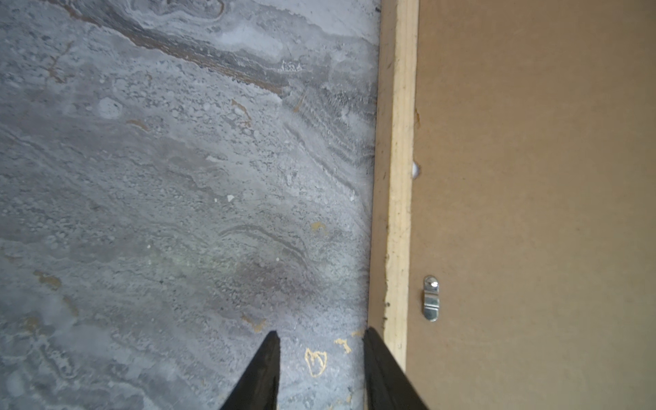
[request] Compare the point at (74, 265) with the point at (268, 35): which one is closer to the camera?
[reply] The point at (74, 265).
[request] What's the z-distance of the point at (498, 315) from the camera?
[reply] 15cm.
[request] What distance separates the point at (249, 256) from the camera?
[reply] 13cm.
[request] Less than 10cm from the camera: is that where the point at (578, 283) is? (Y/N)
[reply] N.
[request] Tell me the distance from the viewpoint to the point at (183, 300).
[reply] 12cm.
